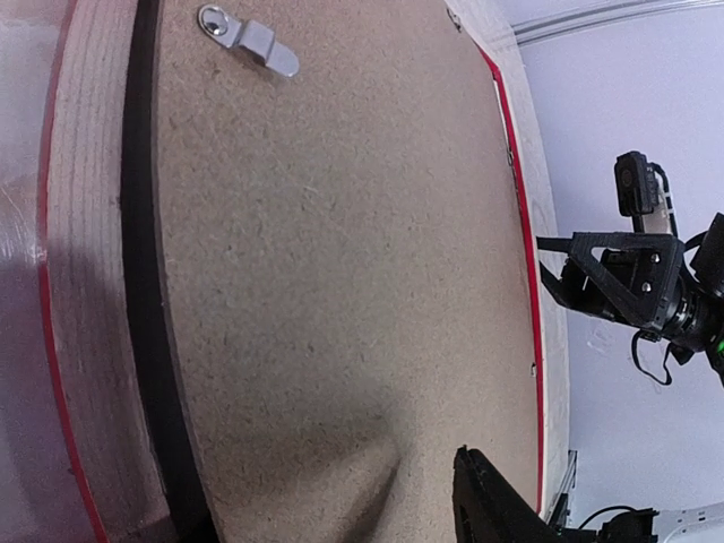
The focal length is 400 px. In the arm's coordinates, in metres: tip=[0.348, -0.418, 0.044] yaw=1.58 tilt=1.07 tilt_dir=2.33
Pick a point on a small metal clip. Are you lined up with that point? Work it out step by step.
Small metal clip: at (230, 33)
Going straight down, the gripper lands at: (323, 460)
Offset right in the image ≈ -0.039 m
Offset up in the image ≈ 0.116 m
Image right, in the arm's axes = (cos(yaw), sin(yaw)) = (cos(1.58), sin(1.58)) = (-0.009, 1.000)
Image up, in the arm's axes = (-sin(yaw), cos(yaw)) = (-1.000, -0.009)
Move = offset right · image right + offset up · image up = -0.039 · (-0.009, 1.000) + 0.116 · (-1.000, -0.009) = (-0.116, -0.040) m
Target = tip + move = (0.348, -0.418) + (-0.116, -0.040) = (0.232, -0.458) m
Length of the move = √((-0.116)² + (-0.040)²) = 0.123 m
Lined up (within 0.02 m)? 0.123 ≥ 0.02, so no
